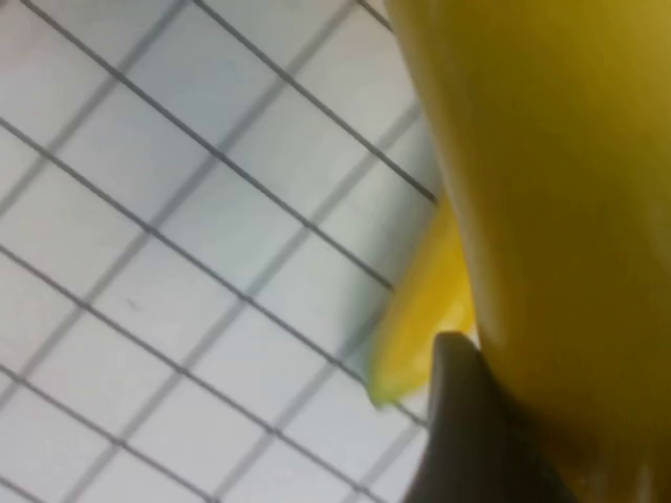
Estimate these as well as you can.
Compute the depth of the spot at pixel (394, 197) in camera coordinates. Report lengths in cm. approximately 25.9 cm
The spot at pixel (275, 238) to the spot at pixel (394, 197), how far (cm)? approximately 5.1 cm
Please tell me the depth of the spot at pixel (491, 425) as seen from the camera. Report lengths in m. approximately 0.071 m
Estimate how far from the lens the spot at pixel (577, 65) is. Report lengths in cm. approximately 6.9 cm
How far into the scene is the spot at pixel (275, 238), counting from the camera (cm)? approximately 25.5 cm
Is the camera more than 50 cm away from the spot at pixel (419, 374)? no
